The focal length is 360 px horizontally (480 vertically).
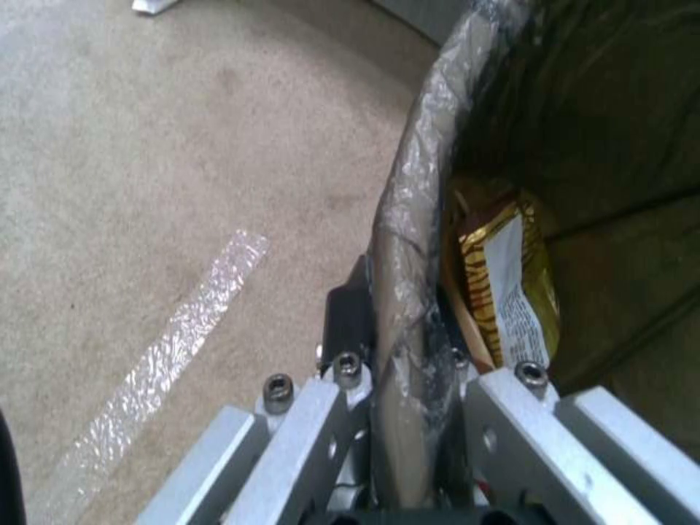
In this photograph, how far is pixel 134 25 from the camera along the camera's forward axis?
1.970ft

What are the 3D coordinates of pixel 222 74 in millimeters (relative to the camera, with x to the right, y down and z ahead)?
(-200, -227, 567)

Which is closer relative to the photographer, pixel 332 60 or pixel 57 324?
pixel 57 324

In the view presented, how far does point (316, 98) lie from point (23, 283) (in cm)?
41.7

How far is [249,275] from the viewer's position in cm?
43.6

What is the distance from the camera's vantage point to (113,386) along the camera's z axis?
1.230ft

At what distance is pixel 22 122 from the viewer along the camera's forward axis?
0.502 m

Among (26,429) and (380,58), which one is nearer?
(26,429)

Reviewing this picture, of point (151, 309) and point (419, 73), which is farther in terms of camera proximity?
point (419, 73)

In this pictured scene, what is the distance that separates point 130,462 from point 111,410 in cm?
4.9

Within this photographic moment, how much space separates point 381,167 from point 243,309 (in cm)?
24.4

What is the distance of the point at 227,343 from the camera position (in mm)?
402

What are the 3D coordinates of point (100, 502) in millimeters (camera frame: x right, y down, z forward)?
(-233, 168, 333)

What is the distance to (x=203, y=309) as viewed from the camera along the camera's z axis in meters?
0.415

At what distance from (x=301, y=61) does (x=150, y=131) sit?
0.809 ft

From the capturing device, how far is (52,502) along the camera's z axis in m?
0.330

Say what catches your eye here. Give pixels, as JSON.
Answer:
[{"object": "liner bag", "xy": [407, 240]}, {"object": "gold striped snack wrapper", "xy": [510, 284]}]

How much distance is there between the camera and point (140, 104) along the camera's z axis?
0.533 metres
